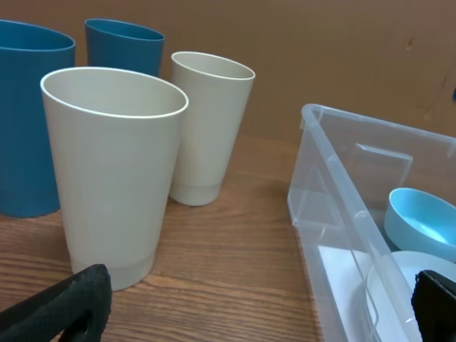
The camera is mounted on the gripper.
Q: Which way to the container located at (x=366, y=155) from the tool tip, left or right? Tell me briefly.
A: right
Q: Compared with the jaws, is the beige cup located at (x=213, y=79) on the left or the right? Answer in a sentence.
A: I'm going with left.
Q: Relative to my fingertips, how far to the side is the blue cup located at (x=12, y=51)? In centimeters, please. Tell me briefly.
A: 18.2cm left, roughly.
Q: Looking at this frame, how far are the fingertips from the white plate located at (x=414, y=261)? In centimeters, please. Tell me briefly.
A: Estimated at 29.5cm.
